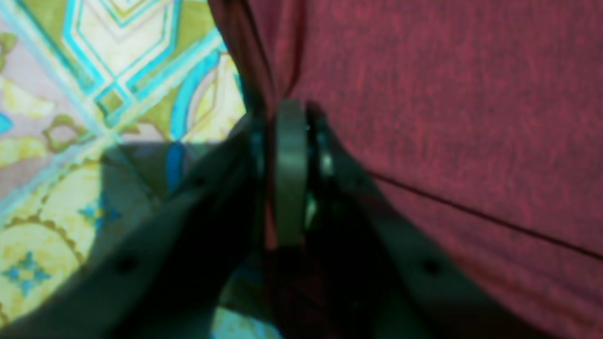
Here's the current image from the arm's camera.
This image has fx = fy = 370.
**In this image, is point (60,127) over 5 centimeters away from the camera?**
Yes.

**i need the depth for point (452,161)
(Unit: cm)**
About 11.4 centimeters from the camera.

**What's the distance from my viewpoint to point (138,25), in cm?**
Close to 11.6 centimeters.

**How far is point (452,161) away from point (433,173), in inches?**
I'd say 0.3 inches.

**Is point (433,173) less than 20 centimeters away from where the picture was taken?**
Yes.

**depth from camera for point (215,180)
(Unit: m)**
Roughly 0.085 meters.

